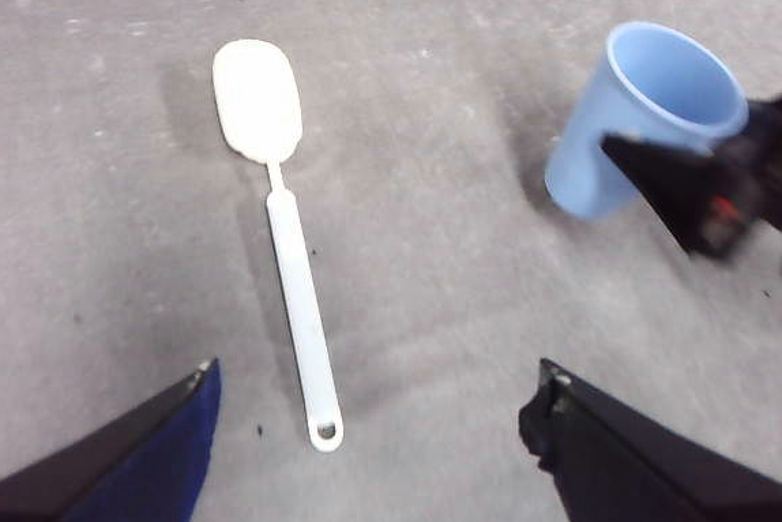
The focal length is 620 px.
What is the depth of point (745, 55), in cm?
62.7
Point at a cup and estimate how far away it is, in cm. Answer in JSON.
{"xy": [640, 113], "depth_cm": 34.5}
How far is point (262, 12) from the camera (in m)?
0.513
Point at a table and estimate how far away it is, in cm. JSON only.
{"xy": [450, 340], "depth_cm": 40.3}
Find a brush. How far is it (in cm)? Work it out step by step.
Position in the image: (289, 258)
Opposite edges: (247, 40), (315, 447)
Apparent span = sqrt((315 - 247)^2 + (447 - 40)^2) = 413 px
Actual span: about 26.9 cm
Depth = focal length * actual span / apparent span = 620 * 26.9 / 413 = 40.4 cm
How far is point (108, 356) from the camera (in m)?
0.353
